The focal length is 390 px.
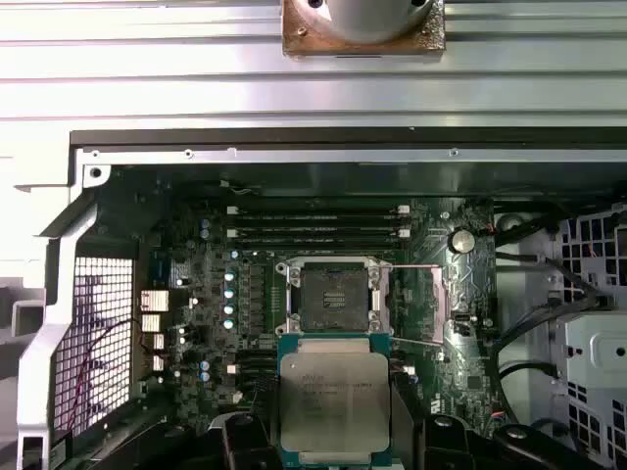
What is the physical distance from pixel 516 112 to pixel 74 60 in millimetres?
433

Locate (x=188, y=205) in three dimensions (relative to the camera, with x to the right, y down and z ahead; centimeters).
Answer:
(-11.1, -3.1, 35.1)

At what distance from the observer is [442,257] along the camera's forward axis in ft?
1.127

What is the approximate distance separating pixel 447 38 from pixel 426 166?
20.7cm

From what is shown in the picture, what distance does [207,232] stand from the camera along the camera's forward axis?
0.343m

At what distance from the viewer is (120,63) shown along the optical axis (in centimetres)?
38.0

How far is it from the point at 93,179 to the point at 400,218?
23.3cm

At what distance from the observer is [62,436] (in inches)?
8.20

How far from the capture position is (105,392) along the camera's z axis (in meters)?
0.271

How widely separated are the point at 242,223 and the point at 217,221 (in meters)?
0.023

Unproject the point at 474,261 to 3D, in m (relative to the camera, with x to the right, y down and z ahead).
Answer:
(0.144, 0.020, 0.343)

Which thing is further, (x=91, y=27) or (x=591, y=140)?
(x=91, y=27)

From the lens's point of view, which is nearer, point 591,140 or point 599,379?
point 591,140

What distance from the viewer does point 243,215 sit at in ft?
1.133

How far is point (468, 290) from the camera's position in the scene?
0.341m

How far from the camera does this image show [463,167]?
0.709ft

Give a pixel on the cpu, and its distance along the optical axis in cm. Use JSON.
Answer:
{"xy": [335, 397], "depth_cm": 15.1}

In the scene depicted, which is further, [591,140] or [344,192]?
[344,192]
